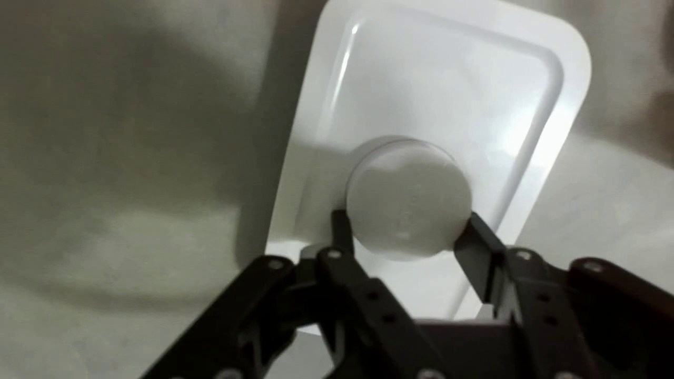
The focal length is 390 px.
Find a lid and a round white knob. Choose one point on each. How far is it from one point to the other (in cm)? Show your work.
Lid: at (447, 90), depth: about 16.3 cm
Round white knob: at (411, 194), depth: about 16.1 cm
Difference across the image: about 4.7 cm
Depth difference = 16.3 - 16.1 = 0.2 cm
Straight-line distance = sqrt(difference across the image^2 + depth difference^2) = sqrt(4.7^2 + 0.2^2) = 4.7 cm
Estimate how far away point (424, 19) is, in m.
0.15
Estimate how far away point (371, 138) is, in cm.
16.9
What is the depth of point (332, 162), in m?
0.17
